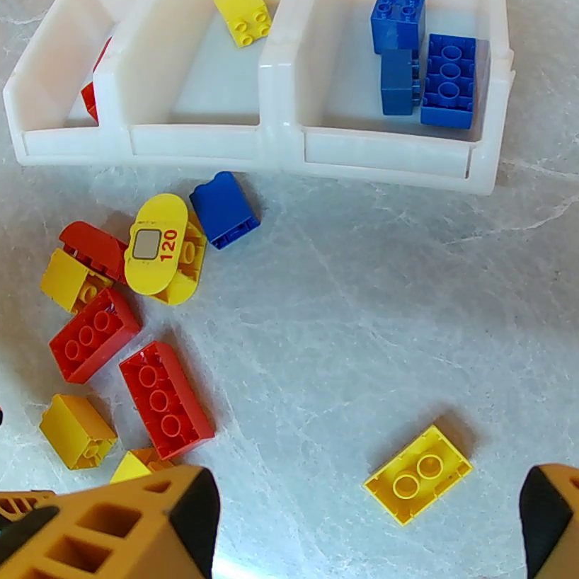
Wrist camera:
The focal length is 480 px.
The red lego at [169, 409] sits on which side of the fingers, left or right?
Left

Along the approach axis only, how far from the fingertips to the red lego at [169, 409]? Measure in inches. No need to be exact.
About 4 in

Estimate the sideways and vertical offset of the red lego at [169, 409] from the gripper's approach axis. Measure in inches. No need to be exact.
4 in left and 4 in down

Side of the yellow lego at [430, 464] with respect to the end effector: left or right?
Right

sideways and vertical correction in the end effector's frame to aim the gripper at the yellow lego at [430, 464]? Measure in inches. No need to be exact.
1 in right and 4 in down

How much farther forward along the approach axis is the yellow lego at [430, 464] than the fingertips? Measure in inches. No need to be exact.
About 3 in

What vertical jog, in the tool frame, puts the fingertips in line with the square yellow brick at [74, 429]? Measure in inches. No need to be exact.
5 in down

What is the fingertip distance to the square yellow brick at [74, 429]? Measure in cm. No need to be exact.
About 23 cm

